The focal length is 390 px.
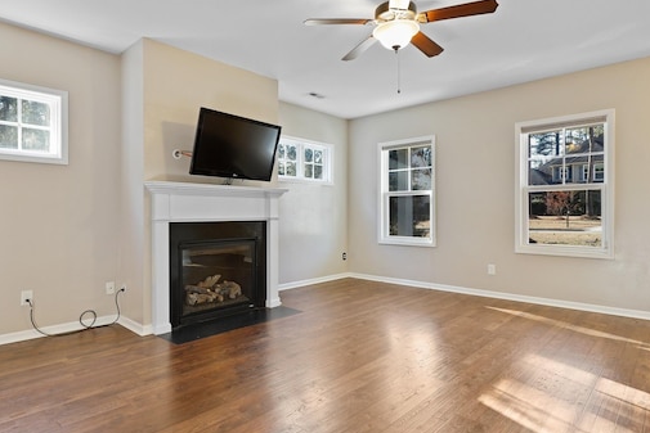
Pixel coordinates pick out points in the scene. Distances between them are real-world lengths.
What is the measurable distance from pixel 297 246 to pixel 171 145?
2.51 m

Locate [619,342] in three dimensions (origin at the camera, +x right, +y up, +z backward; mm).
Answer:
(2418, -1041, -3292)

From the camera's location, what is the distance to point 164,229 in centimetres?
342

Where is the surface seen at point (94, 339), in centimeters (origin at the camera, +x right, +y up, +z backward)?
(-196, -105, -317)

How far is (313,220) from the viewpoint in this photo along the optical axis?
584 cm

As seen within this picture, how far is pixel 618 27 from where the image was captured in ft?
11.1

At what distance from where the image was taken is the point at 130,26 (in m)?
3.17

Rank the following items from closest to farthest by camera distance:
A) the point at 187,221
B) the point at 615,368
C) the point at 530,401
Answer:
the point at 530,401 < the point at 615,368 < the point at 187,221

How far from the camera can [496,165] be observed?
4975 millimetres

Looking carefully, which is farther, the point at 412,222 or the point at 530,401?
the point at 412,222

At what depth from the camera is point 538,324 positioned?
3.78 meters

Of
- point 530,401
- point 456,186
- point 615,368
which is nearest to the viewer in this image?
point 530,401

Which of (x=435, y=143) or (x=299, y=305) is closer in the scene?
(x=299, y=305)

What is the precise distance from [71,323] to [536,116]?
5380 millimetres

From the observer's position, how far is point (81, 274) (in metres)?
3.46

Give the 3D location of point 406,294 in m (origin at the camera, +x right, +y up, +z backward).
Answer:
(1.05, -1.03, -5.08)

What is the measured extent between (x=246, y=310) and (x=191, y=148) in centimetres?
180

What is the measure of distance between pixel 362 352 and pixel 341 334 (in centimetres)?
46

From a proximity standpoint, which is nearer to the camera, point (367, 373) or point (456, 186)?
point (367, 373)

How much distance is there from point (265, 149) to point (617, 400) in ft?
11.2

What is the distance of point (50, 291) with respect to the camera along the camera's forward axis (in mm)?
3272

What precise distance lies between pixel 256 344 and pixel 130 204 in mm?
1775

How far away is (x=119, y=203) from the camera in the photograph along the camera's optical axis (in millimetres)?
3715
